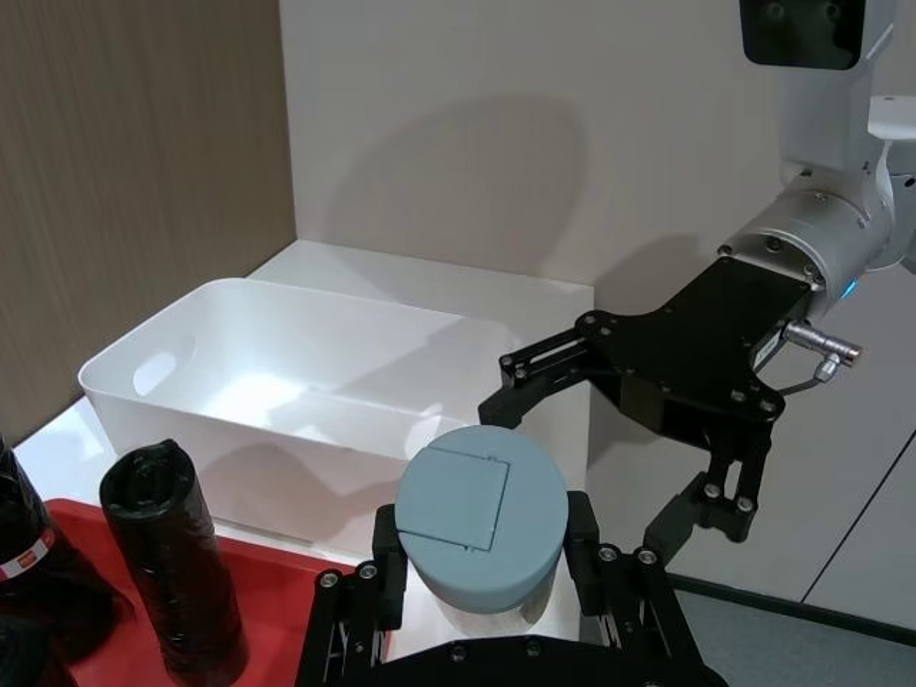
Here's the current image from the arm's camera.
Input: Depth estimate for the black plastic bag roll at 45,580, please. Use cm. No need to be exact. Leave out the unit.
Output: 30
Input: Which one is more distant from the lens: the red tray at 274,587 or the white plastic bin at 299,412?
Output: white plastic bin
